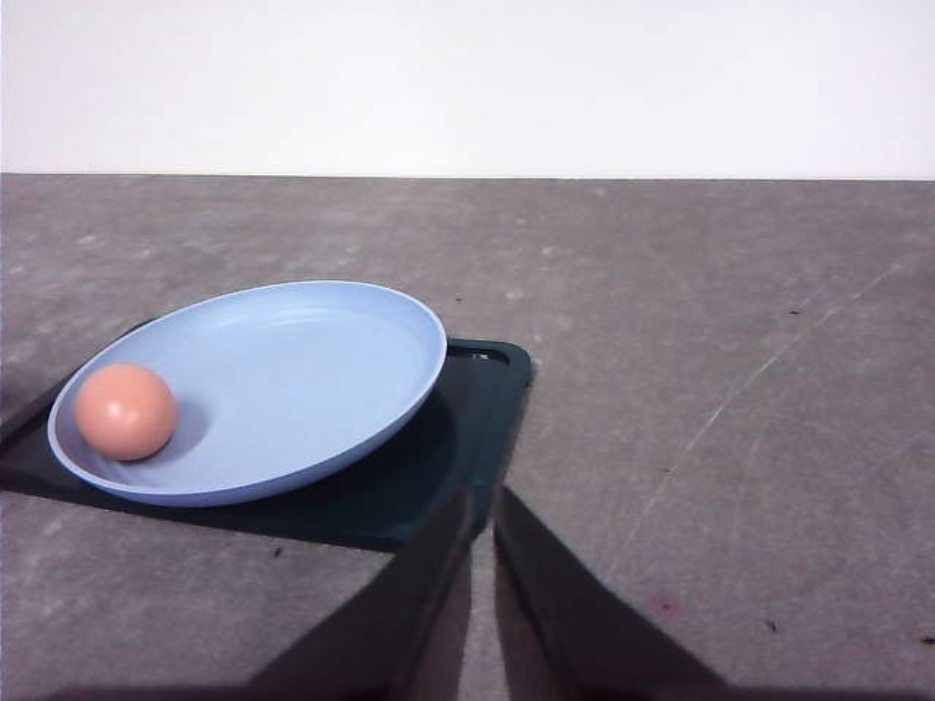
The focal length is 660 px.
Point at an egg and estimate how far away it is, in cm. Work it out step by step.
Location: (124, 405)
Edge pixels: (90, 375), (161, 446)
Span in the image = √((161 - 90)² + (446 - 375)²) = 100 px
True span ≈ 5.0 cm
Distance = focal length · true span / span in the image = 660 · 5.0 / 100 = 33.0 cm
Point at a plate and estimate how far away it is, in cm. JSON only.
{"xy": [289, 376], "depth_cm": 38.3}
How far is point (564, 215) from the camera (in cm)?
61.9
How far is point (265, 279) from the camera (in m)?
0.523
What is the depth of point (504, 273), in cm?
51.4
